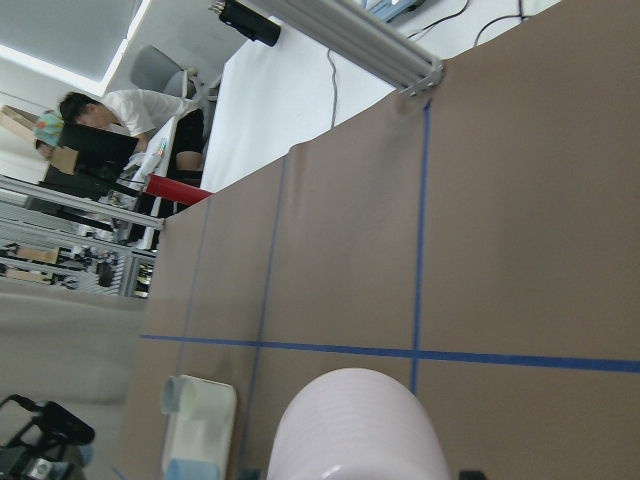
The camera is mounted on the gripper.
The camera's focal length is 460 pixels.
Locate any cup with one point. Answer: 350,430
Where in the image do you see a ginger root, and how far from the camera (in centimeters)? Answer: I don't see the ginger root anywhere in the frame.
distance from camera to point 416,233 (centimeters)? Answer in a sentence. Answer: It's roughly 57.5 centimetres from the lens.
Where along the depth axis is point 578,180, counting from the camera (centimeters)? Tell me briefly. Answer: Looks like 46.1 centimetres.
